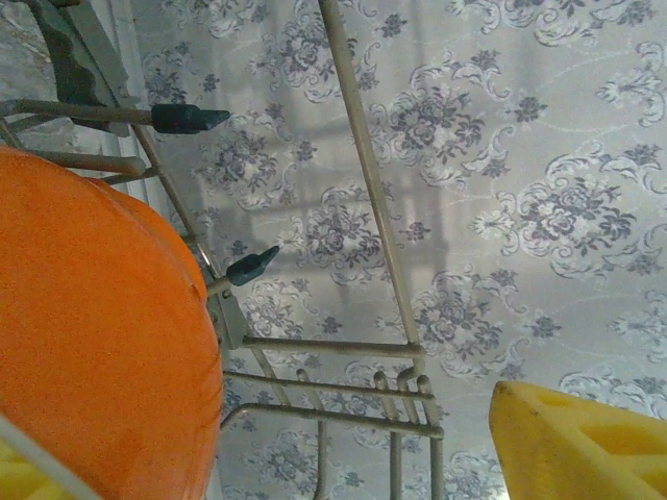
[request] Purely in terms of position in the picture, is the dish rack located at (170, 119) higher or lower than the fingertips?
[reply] Higher
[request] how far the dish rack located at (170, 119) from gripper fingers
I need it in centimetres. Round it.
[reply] Roughly 9 cm
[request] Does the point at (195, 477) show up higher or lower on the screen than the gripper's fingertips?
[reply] Lower
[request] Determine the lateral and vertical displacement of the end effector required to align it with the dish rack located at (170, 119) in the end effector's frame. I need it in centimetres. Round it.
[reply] 5 cm to the left, 6 cm up
